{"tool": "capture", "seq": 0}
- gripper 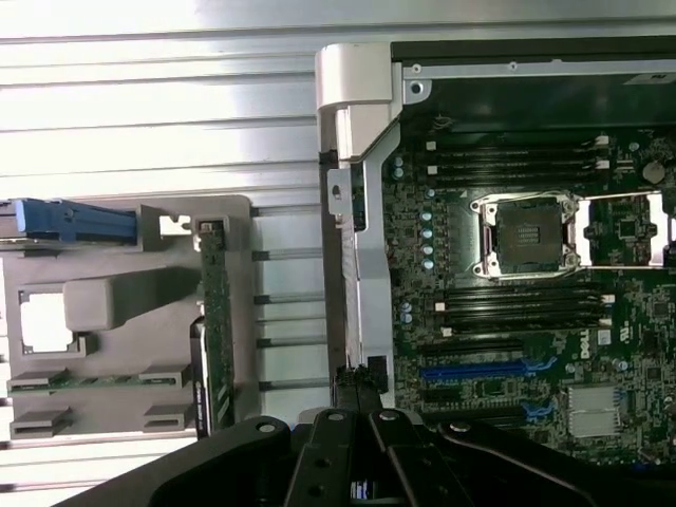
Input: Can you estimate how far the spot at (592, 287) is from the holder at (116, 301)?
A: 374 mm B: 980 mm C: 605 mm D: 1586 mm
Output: A: 374 mm
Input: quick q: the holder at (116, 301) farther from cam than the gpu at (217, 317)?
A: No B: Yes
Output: A: No
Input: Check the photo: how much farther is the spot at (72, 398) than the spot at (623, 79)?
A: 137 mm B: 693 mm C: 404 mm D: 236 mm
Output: A: 137 mm
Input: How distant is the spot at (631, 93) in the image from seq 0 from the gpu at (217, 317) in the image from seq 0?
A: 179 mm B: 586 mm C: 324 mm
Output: C: 324 mm
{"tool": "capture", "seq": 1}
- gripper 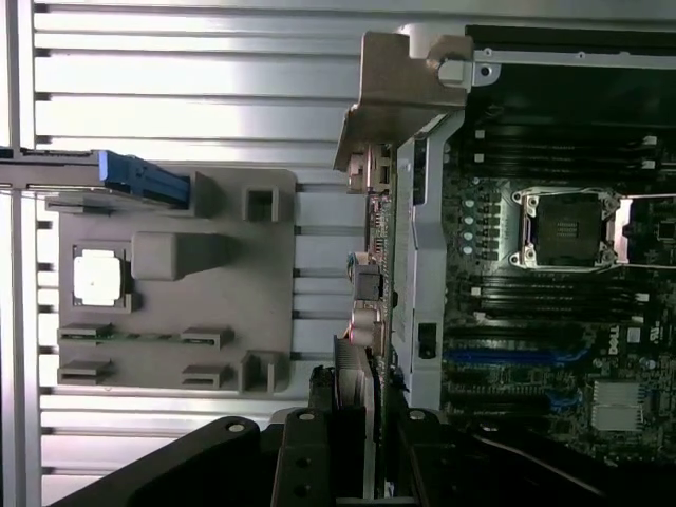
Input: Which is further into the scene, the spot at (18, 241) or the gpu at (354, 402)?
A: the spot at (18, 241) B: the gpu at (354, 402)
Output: A: the spot at (18, 241)
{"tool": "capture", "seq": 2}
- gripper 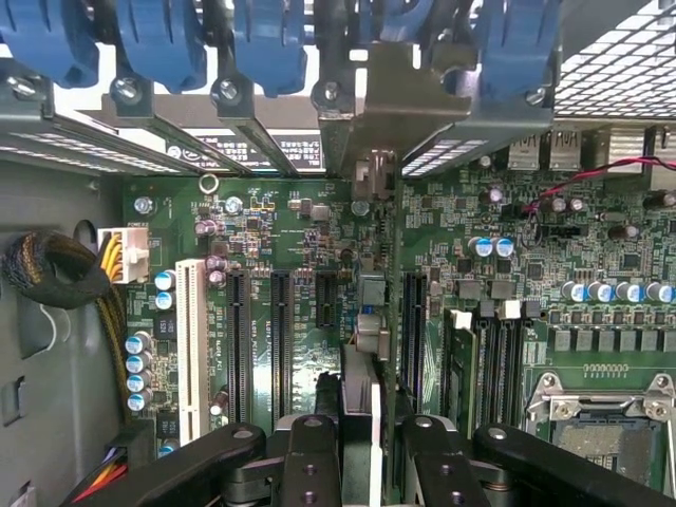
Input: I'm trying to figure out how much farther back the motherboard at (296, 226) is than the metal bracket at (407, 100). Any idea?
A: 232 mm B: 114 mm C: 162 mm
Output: B: 114 mm
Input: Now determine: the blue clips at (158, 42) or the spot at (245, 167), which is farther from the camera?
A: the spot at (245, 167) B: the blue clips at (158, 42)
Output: A: the spot at (245, 167)
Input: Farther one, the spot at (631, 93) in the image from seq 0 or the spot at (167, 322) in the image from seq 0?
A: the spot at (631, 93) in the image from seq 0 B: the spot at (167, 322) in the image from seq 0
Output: B: the spot at (167, 322) in the image from seq 0
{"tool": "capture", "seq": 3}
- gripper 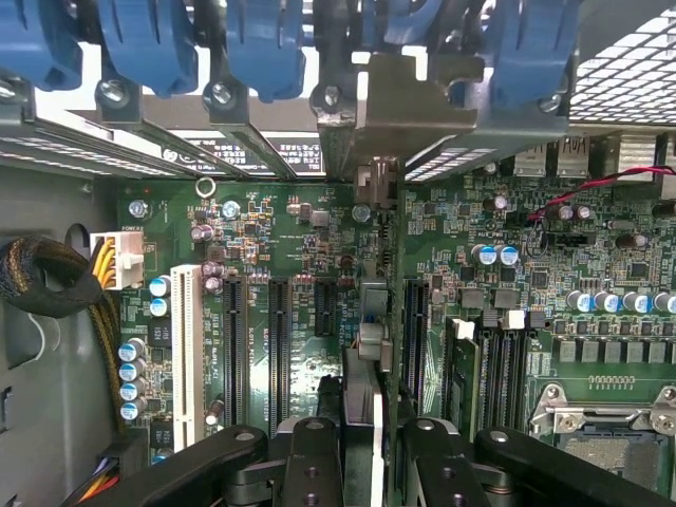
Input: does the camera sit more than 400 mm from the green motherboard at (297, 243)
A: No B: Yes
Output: A: No
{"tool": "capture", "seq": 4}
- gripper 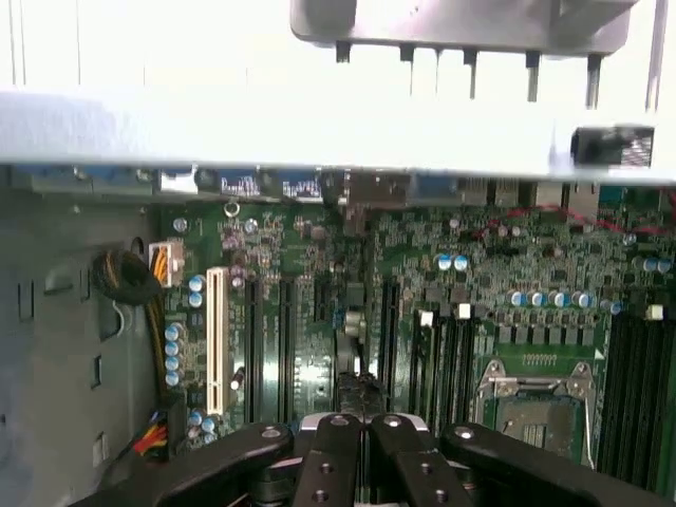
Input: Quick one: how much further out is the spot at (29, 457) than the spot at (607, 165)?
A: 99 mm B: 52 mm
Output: B: 52 mm
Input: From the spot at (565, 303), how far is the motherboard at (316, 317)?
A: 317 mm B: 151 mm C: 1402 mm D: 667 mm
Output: B: 151 mm
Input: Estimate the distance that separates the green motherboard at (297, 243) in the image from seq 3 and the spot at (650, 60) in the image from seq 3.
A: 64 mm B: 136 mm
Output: B: 136 mm
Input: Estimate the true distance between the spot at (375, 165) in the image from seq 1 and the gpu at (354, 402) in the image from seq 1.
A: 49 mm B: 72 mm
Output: B: 72 mm
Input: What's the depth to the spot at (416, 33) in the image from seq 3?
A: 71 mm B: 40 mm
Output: A: 71 mm
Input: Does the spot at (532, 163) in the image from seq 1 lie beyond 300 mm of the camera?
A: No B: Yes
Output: B: Yes
